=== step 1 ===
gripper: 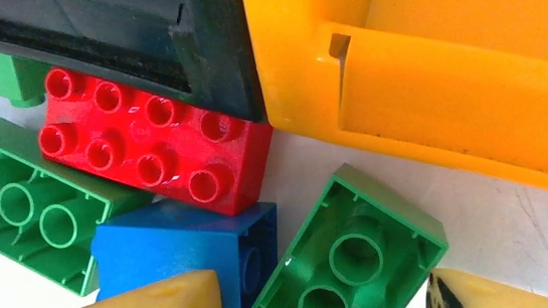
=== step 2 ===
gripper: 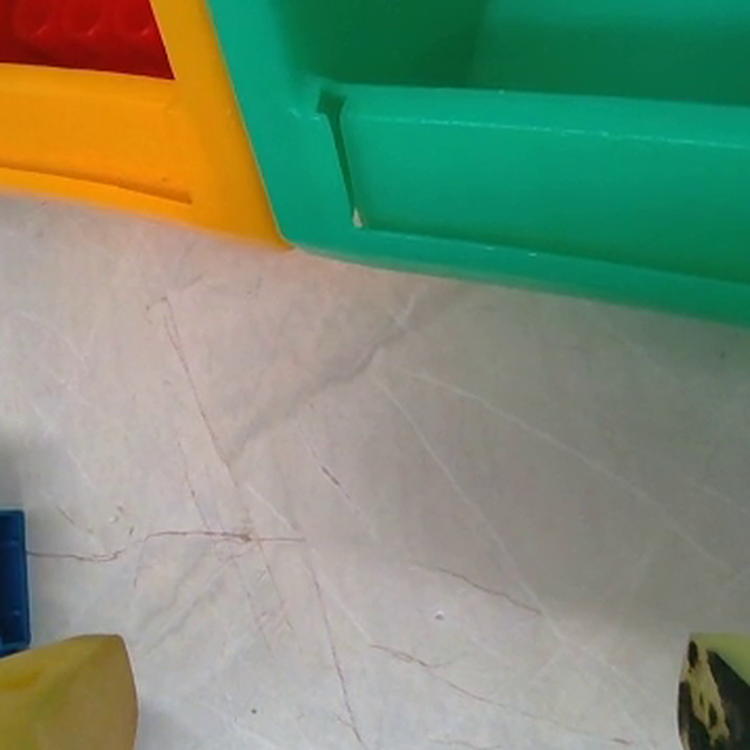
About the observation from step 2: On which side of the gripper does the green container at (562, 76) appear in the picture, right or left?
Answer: right
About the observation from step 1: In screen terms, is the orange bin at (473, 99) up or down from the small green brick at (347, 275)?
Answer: up
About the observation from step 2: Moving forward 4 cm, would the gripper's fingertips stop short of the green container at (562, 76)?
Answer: yep
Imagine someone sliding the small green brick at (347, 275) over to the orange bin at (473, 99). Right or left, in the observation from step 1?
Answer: right
